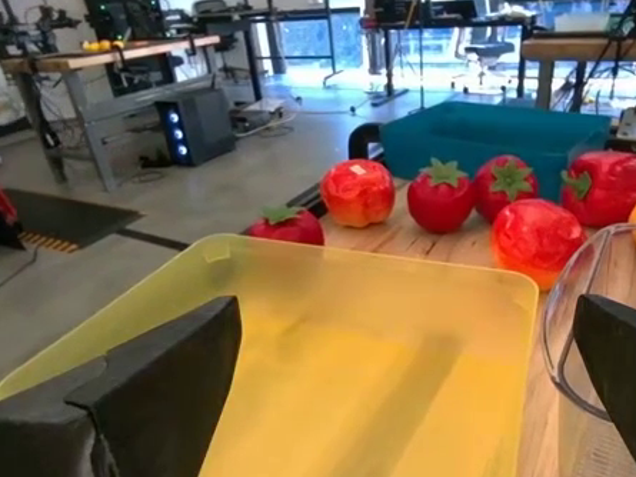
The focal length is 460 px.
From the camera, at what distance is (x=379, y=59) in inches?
182.23

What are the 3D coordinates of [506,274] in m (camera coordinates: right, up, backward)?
(0.117, -0.023, -0.277)

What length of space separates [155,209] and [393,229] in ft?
8.495

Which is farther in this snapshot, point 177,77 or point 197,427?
point 177,77

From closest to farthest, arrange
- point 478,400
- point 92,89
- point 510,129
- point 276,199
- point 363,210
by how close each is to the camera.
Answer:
point 478,400, point 363,210, point 510,129, point 276,199, point 92,89

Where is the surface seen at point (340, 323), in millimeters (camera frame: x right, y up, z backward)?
(19, -65, -357)

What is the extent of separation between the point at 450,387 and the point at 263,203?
8.283 ft

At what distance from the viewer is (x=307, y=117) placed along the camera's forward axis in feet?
14.499

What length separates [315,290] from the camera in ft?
1.177

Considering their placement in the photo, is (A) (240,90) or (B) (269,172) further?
(A) (240,90)

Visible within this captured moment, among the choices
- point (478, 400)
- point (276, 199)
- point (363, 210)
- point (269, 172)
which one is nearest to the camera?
point (478, 400)

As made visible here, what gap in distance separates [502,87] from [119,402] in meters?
3.973

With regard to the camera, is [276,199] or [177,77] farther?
[177,77]

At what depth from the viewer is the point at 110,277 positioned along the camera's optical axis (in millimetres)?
2205

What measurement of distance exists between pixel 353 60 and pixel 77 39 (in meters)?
2.477

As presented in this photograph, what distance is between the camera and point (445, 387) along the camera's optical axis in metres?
0.292

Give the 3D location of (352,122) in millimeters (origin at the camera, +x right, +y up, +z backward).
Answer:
(318, 1044, -4145)

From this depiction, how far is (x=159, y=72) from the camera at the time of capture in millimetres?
3935

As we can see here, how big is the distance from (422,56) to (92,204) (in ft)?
9.726

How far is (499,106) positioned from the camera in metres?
0.659

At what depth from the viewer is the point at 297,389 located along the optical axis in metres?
0.311

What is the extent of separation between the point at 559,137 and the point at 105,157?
3.095m

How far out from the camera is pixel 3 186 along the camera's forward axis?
3507 mm
